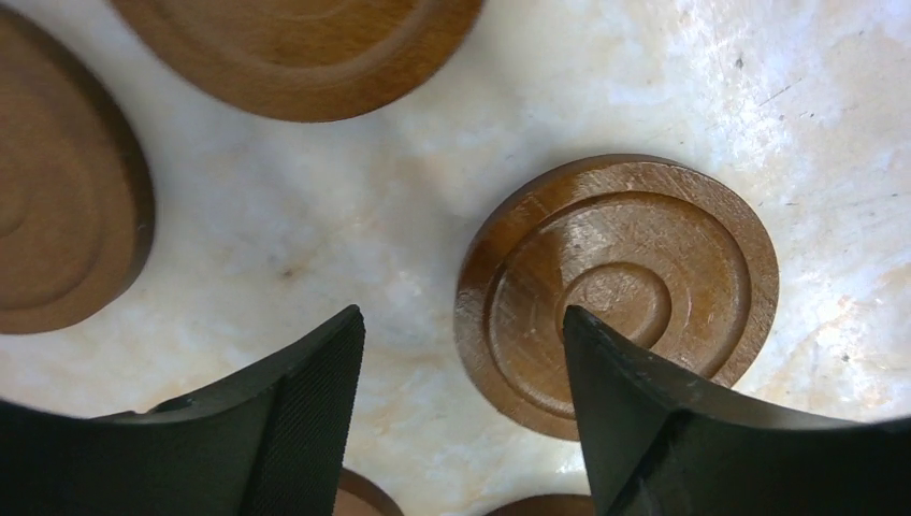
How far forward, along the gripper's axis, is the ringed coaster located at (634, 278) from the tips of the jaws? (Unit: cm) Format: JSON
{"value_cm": 1.5}
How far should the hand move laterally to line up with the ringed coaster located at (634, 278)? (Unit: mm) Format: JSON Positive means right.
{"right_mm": 58}
